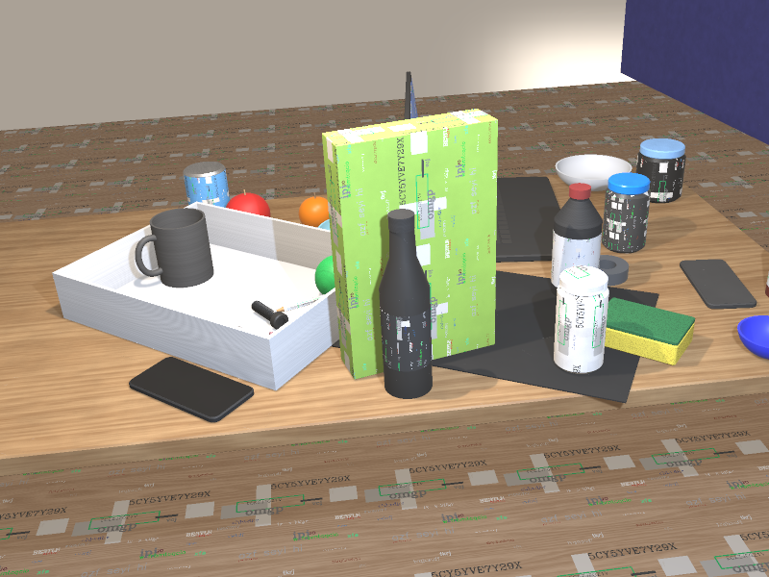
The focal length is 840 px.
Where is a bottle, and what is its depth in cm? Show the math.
Pixel: (576, 234)
Edges: (552, 238), (599, 241)
Apparent span = √((599 − 552)² + (241 − 238)²) = 47 px
Real span ≈ 6.5 cm
Distance from the camera = focal length × real span ÷ apparent span = 840 × 6.5 ÷ 47 = 116.2 cm
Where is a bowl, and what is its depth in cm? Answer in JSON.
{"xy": [590, 169], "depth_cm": 166.0}
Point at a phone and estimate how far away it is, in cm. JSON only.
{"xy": [191, 388], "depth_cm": 105.4}
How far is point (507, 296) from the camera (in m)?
1.240
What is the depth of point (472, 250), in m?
1.047
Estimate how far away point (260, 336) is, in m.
1.026
